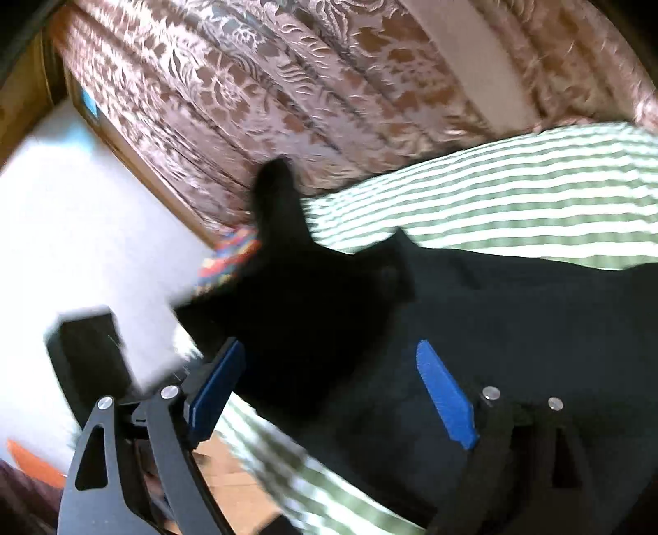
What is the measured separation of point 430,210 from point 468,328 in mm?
197

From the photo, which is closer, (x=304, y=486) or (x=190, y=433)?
(x=190, y=433)

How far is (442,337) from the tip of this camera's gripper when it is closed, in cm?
11.2

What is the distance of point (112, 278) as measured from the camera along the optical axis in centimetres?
121.2

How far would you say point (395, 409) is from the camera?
172mm

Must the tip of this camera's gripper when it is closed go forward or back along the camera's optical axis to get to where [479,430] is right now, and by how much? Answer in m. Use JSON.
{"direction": "back", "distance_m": 0.075}

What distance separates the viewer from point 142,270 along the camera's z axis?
4.484 ft

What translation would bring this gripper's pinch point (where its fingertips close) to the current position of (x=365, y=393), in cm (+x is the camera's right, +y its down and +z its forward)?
(3.0, 6.4, 6.7)

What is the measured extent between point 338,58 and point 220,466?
163.2cm

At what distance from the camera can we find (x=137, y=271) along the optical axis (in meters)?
1.342

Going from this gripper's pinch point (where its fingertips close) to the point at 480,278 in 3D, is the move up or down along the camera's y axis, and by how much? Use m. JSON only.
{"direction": "up", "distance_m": 0.034}

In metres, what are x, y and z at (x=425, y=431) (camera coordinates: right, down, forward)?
(0.070, 0.112, 0.146)

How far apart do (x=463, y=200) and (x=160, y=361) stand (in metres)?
1.827

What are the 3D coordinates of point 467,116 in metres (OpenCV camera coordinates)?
(0.236, -0.269, 0.316)

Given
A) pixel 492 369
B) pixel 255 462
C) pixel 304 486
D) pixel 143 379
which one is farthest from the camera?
pixel 143 379

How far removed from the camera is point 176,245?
1.550 metres

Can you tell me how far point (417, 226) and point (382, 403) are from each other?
0.230m

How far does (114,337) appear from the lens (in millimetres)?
172

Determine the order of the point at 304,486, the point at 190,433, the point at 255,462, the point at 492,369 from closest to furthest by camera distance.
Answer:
the point at 190,433, the point at 492,369, the point at 304,486, the point at 255,462

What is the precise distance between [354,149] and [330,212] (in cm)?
15.2

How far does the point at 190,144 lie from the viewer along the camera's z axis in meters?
0.627

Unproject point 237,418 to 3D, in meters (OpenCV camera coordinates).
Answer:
(-0.128, 0.201, 0.299)

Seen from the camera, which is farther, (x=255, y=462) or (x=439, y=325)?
(x=255, y=462)

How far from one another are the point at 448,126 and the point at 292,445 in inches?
20.39

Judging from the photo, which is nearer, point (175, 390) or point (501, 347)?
point (175, 390)

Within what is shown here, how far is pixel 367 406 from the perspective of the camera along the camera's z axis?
18.8 centimetres

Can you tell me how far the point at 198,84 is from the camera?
0.406 metres
